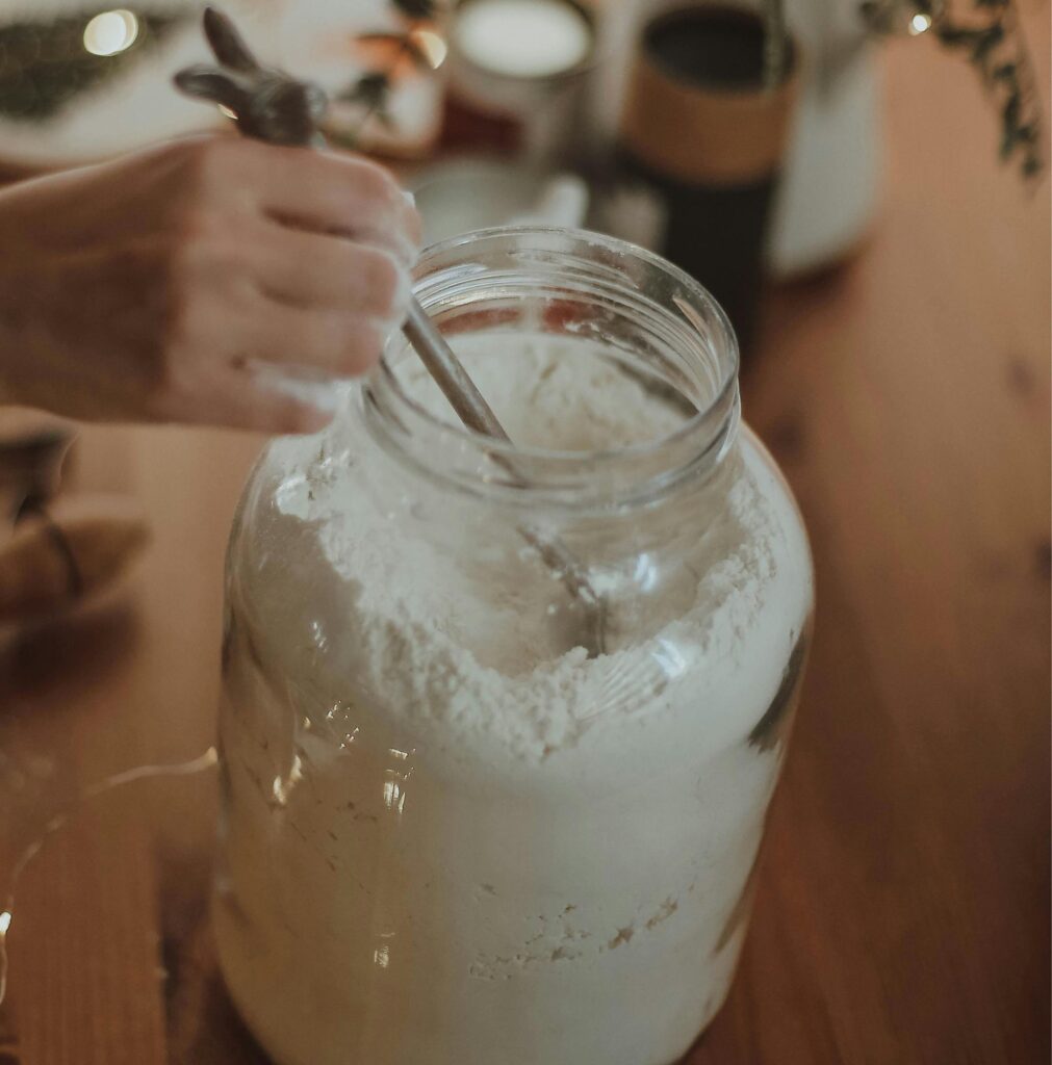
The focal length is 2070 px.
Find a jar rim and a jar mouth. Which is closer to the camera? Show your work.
Jar rim: pixel (566, 462), depth ≈ 56.2 cm
Jar mouth: pixel (576, 286), depth ≈ 67.2 cm
Comparison: 56.2 < 67.2
Closer to the camera: jar rim
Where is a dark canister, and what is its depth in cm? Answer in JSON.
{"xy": [712, 141], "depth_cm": 91.8}
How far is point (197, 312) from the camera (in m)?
0.539
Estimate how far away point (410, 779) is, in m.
0.581
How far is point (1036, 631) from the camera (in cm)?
88.0
